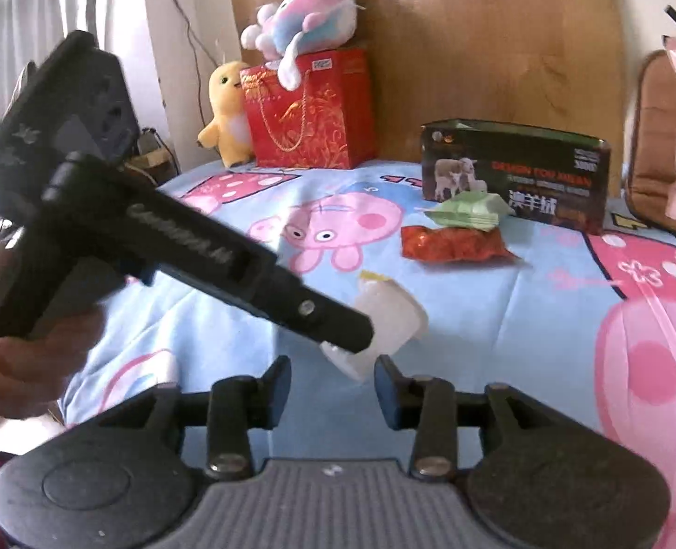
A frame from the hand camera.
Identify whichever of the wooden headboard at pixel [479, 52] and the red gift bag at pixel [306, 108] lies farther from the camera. the red gift bag
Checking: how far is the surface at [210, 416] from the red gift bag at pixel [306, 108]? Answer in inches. 20.5in
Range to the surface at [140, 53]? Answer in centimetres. 64.1cm
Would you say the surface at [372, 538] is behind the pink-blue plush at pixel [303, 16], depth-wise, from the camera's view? no
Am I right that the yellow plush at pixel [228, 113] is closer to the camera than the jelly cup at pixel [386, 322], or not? no
